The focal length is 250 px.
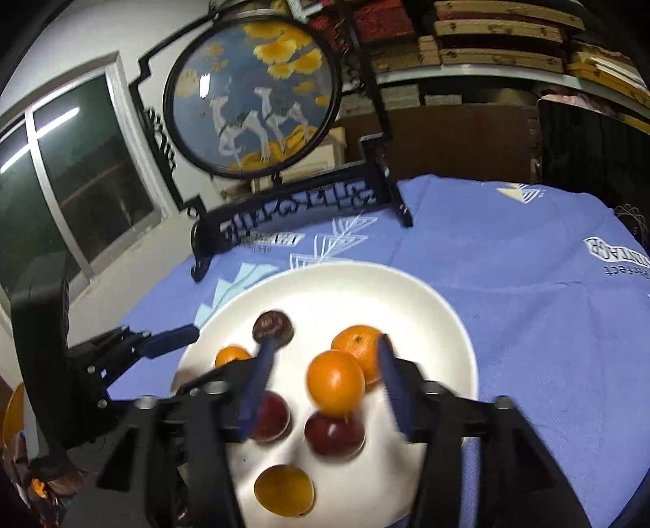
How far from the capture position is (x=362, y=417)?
16.0cm

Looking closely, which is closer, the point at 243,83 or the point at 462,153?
the point at 243,83

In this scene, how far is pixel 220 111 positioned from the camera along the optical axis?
316mm

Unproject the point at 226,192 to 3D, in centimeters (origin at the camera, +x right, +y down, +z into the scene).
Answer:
(-59.9, -50.5, 135.8)

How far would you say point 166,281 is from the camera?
454mm

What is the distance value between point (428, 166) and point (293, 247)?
83.0cm

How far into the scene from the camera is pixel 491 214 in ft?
1.047

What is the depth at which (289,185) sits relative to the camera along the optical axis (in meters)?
0.399

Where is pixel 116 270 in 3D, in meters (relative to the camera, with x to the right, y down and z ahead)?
(-1.052, -0.029, 0.924)

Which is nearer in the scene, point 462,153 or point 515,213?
point 515,213

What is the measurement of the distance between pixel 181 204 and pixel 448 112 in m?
0.969

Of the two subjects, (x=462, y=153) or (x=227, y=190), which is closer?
(x=462, y=153)

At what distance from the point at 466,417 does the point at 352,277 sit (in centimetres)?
19.7

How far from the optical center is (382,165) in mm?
367

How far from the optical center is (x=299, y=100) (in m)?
0.313

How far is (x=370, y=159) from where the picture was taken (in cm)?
37.5

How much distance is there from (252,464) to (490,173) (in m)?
1.108

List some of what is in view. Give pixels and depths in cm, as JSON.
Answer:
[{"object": "orange", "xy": [335, 384], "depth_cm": 12.8}]
